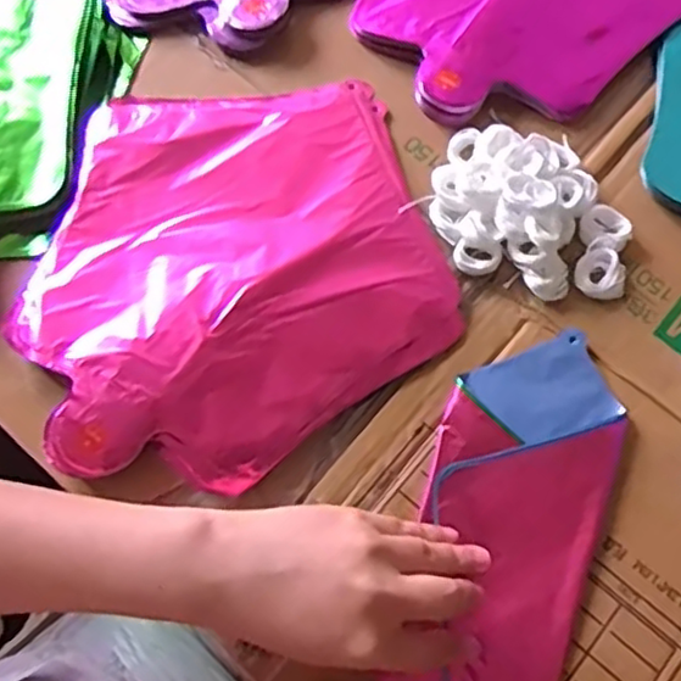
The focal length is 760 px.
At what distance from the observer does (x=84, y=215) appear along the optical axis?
1.475 feet

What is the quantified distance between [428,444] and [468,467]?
0.081 ft

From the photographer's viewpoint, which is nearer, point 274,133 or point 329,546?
point 329,546

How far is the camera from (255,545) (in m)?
0.339

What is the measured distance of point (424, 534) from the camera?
0.384 meters

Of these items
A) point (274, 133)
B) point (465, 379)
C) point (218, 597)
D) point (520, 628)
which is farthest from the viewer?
point (274, 133)

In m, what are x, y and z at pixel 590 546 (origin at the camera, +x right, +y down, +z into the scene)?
(0.127, 0.105, 0.386)

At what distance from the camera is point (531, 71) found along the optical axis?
1.578 feet

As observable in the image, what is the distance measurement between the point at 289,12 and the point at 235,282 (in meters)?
0.202

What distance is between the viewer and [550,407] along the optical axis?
0.410 m

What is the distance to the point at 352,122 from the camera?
464mm

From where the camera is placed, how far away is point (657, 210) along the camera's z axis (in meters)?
0.456

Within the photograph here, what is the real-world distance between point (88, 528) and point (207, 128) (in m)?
0.252

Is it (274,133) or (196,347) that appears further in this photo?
(274,133)

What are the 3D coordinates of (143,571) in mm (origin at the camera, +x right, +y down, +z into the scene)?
(-86, 100, 335)

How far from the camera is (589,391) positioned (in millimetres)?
411

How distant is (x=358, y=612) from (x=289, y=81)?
13.00 inches

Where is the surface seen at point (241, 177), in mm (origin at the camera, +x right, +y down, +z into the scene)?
(-59, -97, 451)

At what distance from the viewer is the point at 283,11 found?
1.595 feet

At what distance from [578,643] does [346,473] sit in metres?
0.143

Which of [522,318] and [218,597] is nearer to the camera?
[218,597]

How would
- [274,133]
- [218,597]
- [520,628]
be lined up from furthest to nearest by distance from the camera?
[274,133], [520,628], [218,597]

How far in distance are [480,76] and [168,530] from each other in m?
0.328
